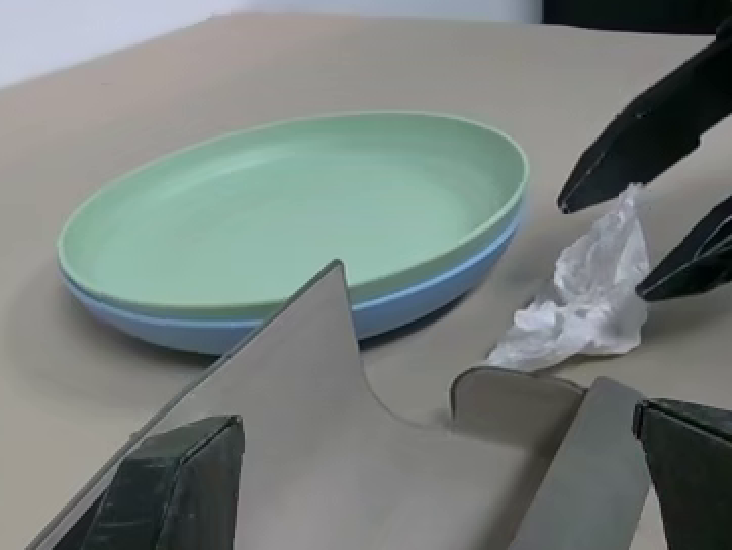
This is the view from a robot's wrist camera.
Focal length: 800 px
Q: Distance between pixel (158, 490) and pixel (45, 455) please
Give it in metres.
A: That's roughly 0.174 m.
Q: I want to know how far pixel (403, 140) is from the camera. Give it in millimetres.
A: Around 396 mm.
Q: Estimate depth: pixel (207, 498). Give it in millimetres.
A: The camera is 82 mm from pixel (207, 498).
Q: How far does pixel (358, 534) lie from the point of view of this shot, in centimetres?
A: 19.1 cm.
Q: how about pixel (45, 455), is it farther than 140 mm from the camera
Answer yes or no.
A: yes
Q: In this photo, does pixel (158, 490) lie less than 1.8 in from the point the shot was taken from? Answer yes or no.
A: no
